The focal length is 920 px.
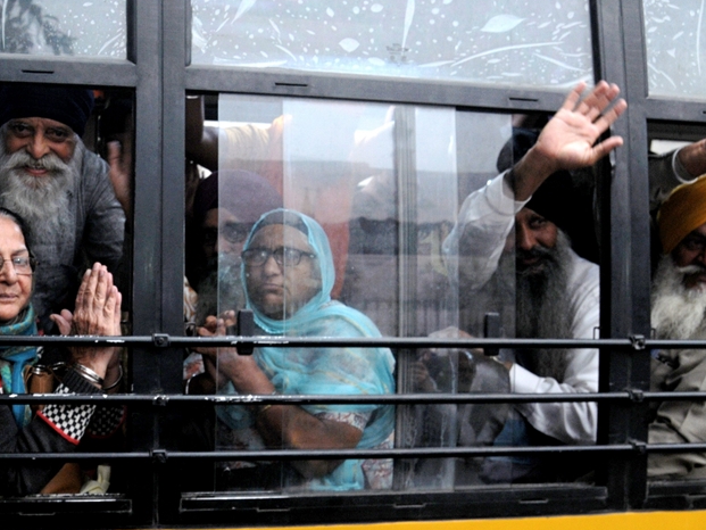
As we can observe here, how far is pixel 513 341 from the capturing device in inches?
114

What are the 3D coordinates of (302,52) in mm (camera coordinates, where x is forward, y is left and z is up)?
(2866, 157, 662)

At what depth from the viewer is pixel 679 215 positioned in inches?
131

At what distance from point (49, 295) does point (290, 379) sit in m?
0.77

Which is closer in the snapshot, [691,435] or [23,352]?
[23,352]

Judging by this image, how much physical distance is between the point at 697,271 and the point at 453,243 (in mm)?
963

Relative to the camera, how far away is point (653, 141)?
10.5ft

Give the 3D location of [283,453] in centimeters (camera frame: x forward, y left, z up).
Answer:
(271, 21, -56)

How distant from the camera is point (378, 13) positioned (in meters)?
2.95

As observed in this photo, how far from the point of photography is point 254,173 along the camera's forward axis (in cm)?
281

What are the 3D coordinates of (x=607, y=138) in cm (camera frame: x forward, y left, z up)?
(308, -84, 42)

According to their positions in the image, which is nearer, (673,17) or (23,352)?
(23,352)

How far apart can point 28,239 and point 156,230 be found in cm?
39

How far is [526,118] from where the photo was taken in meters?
3.05

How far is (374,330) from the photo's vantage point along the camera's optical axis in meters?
2.89

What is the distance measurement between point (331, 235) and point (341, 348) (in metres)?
0.35

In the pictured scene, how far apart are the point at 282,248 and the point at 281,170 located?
9.6 inches

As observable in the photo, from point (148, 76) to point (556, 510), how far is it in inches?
73.5

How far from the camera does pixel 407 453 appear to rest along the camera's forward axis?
2795 mm

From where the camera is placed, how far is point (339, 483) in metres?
2.86
